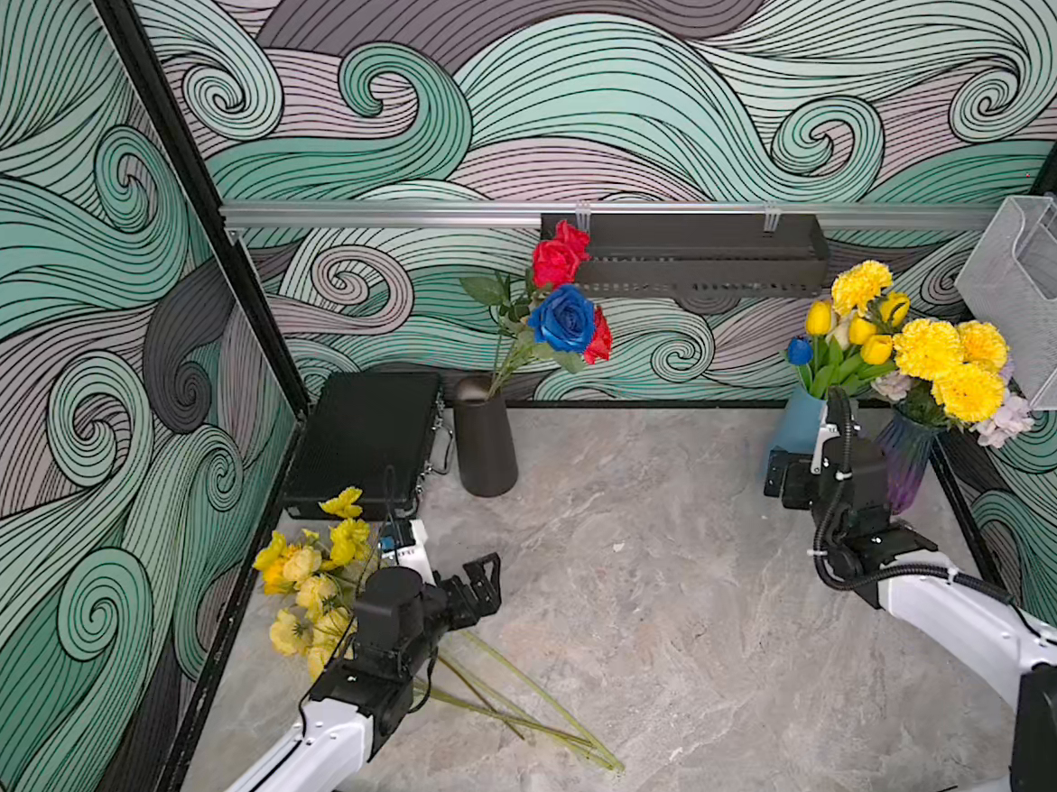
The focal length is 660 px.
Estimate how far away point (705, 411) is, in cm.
125.5
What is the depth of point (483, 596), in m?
0.77
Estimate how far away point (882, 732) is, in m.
0.85
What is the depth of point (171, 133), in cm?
86.4
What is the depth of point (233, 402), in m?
1.06
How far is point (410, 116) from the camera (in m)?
0.89
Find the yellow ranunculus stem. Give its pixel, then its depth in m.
(347, 538), 0.969 m
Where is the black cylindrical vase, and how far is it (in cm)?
(482, 418), 98.9 cm
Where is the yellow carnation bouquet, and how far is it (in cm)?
(948, 374), 77.5 cm
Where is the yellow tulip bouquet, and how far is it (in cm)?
(846, 345), 89.2 cm
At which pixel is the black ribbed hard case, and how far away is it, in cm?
(368, 421), 118.8 cm
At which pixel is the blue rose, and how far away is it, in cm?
(565, 320), 70.5 cm
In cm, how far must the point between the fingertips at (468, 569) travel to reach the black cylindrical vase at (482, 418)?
24.2
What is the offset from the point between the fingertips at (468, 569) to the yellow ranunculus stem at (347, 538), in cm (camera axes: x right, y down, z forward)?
-19.7, -2.9, 10.4
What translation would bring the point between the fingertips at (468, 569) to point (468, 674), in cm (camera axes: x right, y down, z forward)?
-0.7, 15.0, 3.6
